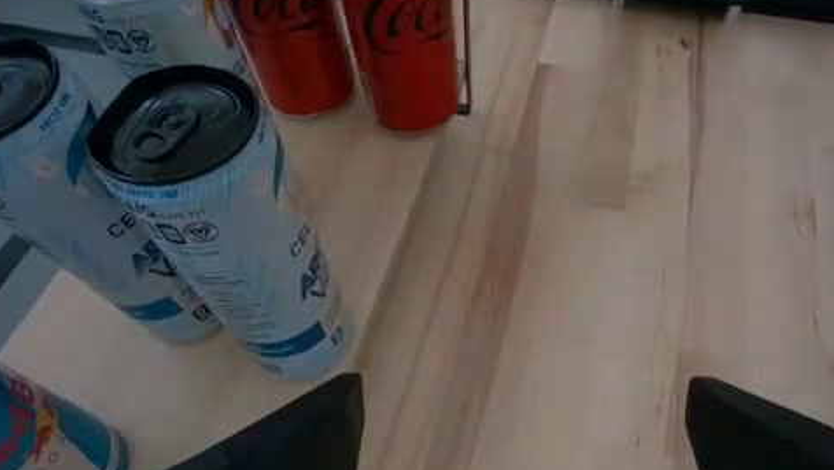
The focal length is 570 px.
- lateral correction for the red cola can at [402, 21]: left
- lateral correction for the tall blue canned beverage at [183, 142]: left
- the tall blue canned beverage at [183, 142] depth value (cm): 18
